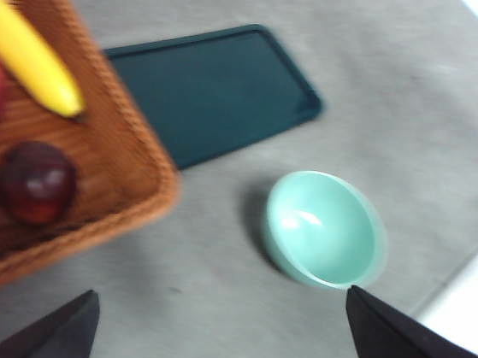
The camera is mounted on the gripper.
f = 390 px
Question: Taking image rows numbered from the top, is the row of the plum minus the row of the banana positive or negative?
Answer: positive

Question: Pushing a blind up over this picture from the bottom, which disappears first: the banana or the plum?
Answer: the plum

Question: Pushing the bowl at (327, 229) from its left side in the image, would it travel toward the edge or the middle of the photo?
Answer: the edge

